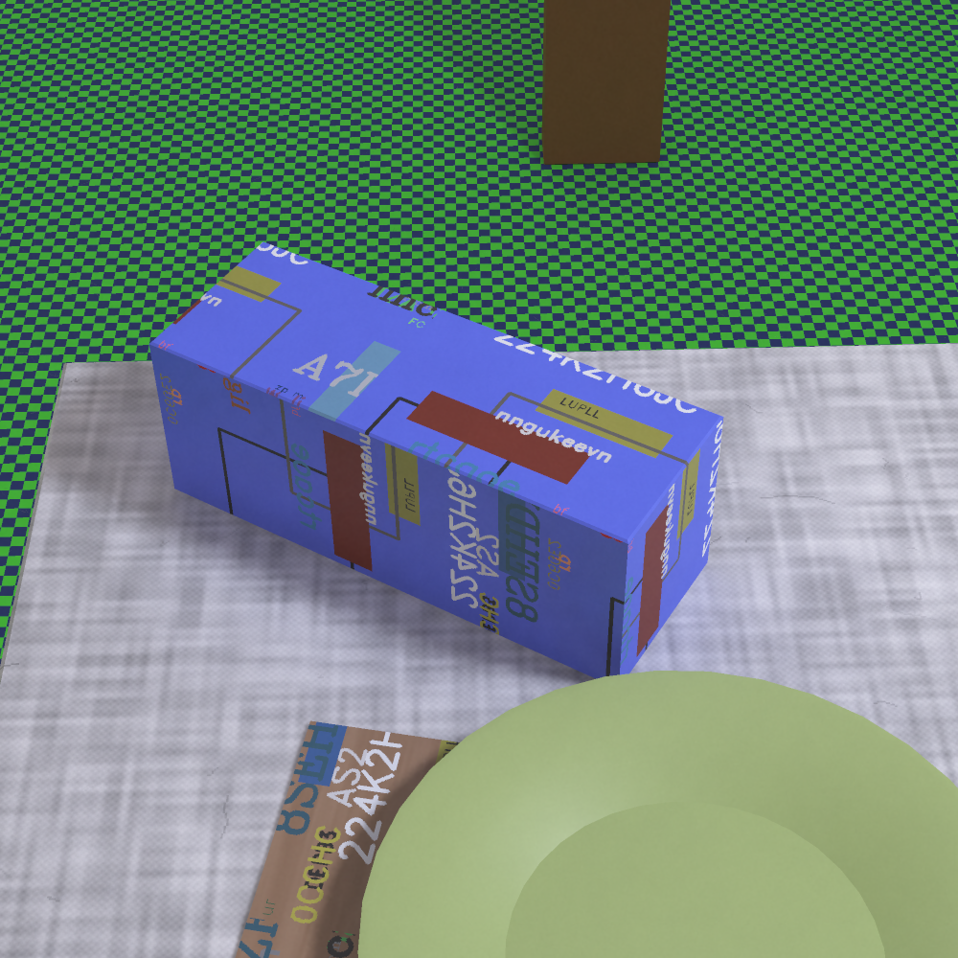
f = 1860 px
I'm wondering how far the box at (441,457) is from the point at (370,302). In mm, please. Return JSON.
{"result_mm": 84}
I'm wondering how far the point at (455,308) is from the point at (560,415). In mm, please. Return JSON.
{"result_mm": 1613}
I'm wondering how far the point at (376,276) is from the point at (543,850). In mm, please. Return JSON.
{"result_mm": 1735}
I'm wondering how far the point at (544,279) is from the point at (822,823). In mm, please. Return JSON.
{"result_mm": 1716}
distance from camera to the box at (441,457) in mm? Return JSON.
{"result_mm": 602}
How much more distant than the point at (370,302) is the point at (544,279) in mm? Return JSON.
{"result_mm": 1597}
